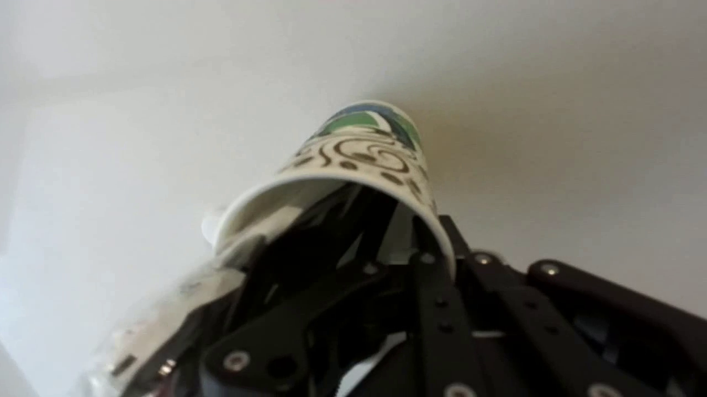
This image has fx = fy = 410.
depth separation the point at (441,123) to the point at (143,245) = 10.1 cm
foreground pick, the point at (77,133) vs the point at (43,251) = the point at (77,133)
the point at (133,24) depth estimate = 25.5 cm
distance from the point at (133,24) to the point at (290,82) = 11.0 cm
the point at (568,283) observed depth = 11.4 cm
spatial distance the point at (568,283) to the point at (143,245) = 31.2 cm
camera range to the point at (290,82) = 23.9 cm
